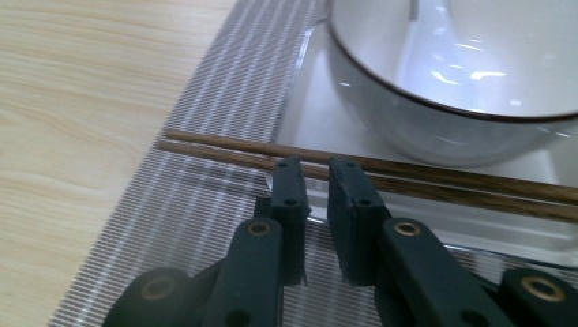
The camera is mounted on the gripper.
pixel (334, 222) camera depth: 8.8 cm
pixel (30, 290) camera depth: 13.1 cm
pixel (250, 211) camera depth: 14.6 cm
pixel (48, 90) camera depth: 19.8 cm
